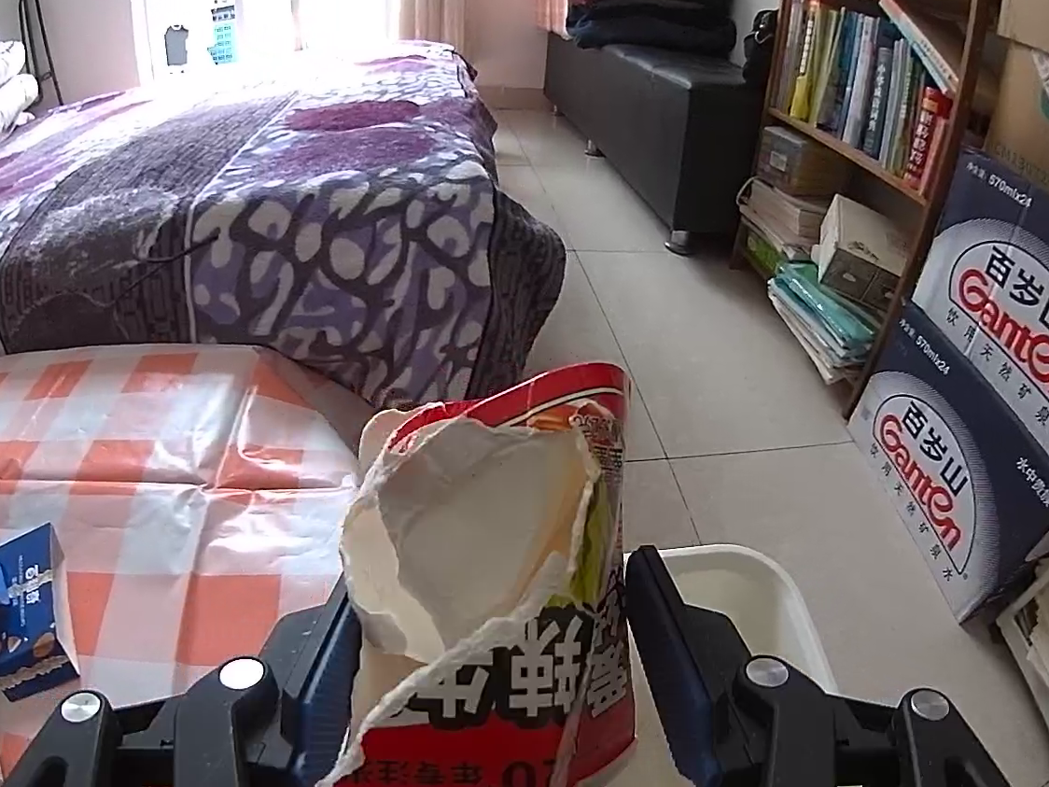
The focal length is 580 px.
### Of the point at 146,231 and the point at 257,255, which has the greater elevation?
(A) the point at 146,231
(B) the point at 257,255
A

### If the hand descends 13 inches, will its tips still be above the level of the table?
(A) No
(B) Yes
A

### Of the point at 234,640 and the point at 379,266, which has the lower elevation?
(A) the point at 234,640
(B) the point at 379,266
A

